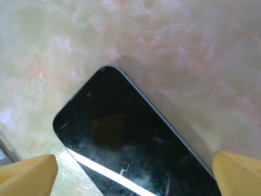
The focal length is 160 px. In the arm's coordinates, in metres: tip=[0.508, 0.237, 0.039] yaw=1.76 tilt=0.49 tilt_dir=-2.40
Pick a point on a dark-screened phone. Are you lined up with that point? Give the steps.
Dark-screened phone: pixel (134, 151)
Going straight down, the gripper lands at: (139, 152)
Gap right in the picture: about -0.004 m
Gap up in the picture: about 0.001 m
Picture right, in the arm's axes = (cos(yaw), sin(yaw)) = (cos(1.76), sin(1.76)) = (-0.188, 0.982)
Picture up, in the arm's axes = (-sin(yaw), cos(yaw)) = (-0.982, -0.188)
Move = gap right * picture right + gap up * picture up = -0.004 * (-0.188, 0.982) + 0.001 * (-0.982, -0.188) = (0.000, -0.004) m
Target = tip + move = (0.508, 0.237) + (0.000, -0.004) = (0.508, 0.233) m
Distance to move = sqrt(0.000^2 + (-0.004)^2) = 0.004 m
Lined up (within 0.02 m)? 0.004 < 0.02, so yes
